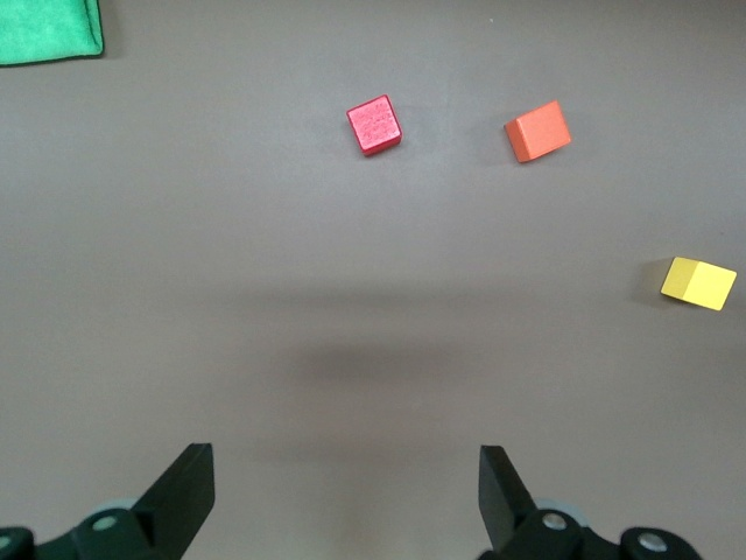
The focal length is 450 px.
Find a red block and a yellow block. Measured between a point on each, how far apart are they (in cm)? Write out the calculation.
Red block: at (374, 123), depth: about 50.5 cm
Yellow block: at (697, 282), depth: about 52.8 cm
Offset in the image plane: about 42.1 cm
Depth offset = 52.8 - 50.5 = 2.3 cm
Straight-line distance = sqrt(offset in the image plane^2 + depth offset^2) = sqrt(42.1^2 + 2.3^2) = 42.2 cm
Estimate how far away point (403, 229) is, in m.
0.570
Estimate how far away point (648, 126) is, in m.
0.545
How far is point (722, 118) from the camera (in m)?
0.543
